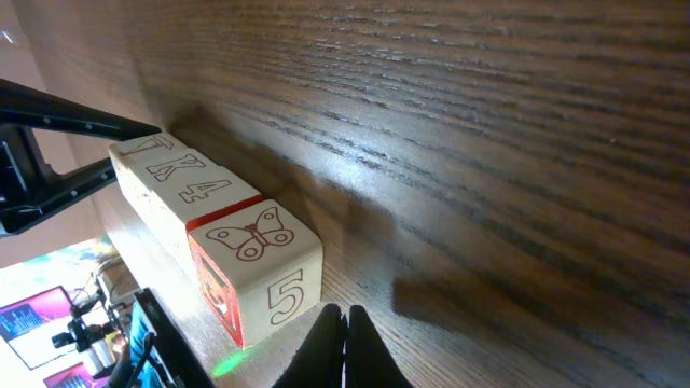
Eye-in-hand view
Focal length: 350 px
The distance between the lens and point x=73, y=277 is 205 centimeters.
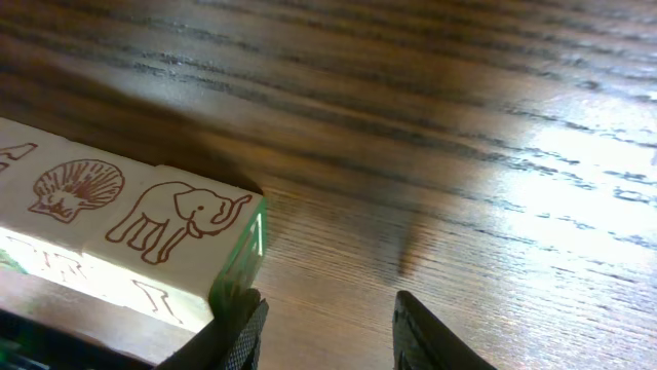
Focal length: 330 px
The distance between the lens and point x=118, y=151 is 9 centimeters.
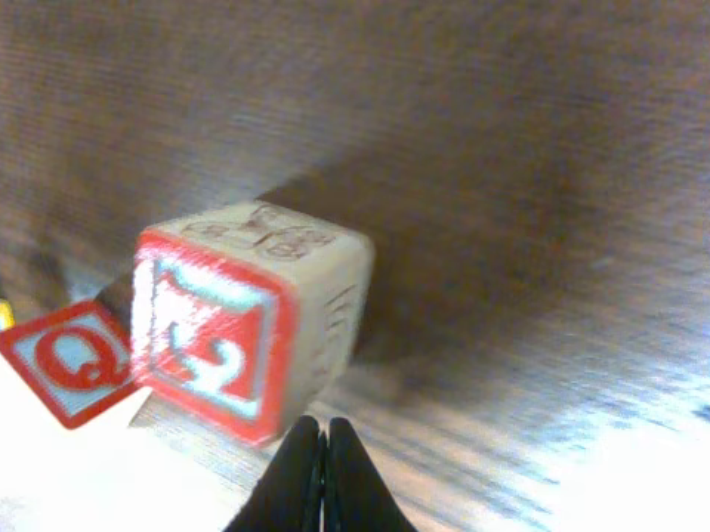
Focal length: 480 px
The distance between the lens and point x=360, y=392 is 10 centimeters.
